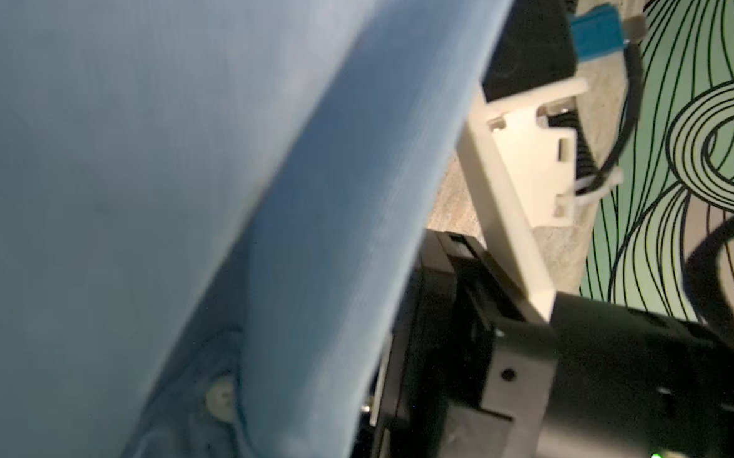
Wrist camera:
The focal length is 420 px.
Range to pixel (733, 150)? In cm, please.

47.1 centimetres

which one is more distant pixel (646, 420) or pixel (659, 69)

pixel (659, 69)

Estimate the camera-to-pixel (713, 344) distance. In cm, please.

12.7 centimetres

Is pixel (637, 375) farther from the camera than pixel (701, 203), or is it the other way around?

pixel (701, 203)

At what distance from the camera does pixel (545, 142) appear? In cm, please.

12.7 centimetres

